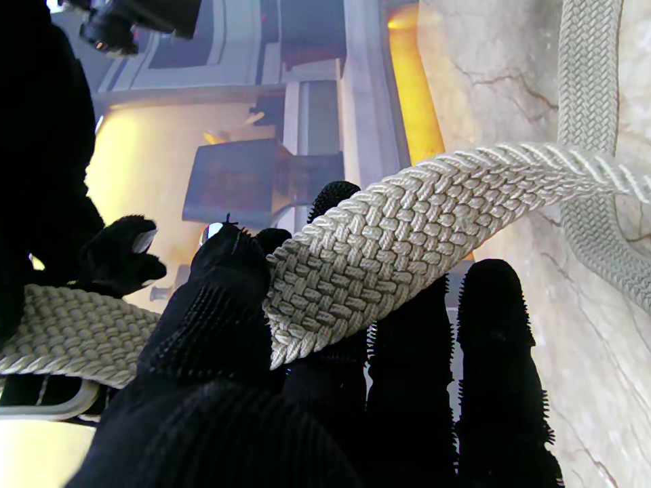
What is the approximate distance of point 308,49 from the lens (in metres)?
0.799

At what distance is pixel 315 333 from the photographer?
0.349 ft

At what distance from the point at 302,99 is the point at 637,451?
67.6 centimetres

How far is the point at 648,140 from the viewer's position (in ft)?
0.687

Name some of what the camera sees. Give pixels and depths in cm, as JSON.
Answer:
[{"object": "braided belt", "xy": [383, 237], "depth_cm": 10.5}]

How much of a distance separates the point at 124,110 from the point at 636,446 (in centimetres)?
86.0

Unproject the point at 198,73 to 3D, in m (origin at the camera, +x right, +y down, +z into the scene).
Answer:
(-0.265, -0.353, 0.776)

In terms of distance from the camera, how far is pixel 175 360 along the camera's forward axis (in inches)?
2.33

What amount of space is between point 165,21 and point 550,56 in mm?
300

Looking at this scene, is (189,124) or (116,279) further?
(189,124)

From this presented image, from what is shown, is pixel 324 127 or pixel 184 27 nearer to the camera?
pixel 184 27

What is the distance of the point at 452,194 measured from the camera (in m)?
0.107

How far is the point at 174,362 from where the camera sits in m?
0.059

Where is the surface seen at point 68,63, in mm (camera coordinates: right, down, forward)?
(-109, -77, 157)

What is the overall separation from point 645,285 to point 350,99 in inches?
23.49

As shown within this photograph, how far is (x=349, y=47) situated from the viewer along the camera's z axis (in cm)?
79.2

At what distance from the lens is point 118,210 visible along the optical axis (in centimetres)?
57.9
